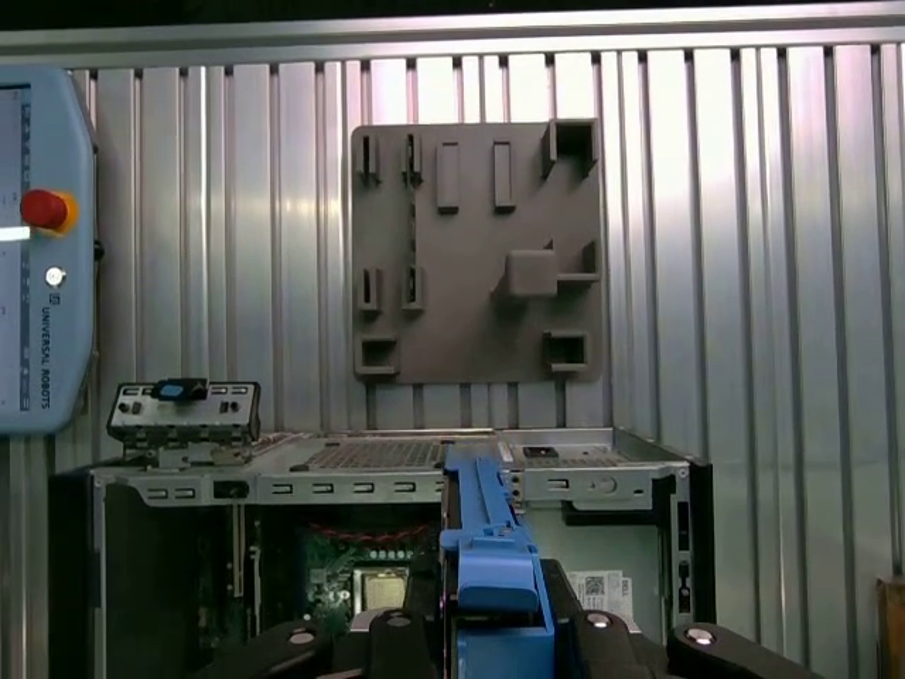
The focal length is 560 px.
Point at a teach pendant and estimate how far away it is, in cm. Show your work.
Position in the image: (43, 255)
Endpoints: (48, 67), (48, 433)
Apparent size = 433 − 67 = 366 px
Real size ≈ 29.1 cm
Depth = focal length × real size / apparent size = 560 × 29.1 / 366 = 44.5 cm
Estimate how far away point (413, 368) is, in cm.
46.2
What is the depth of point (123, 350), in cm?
47.5
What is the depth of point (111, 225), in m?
0.478
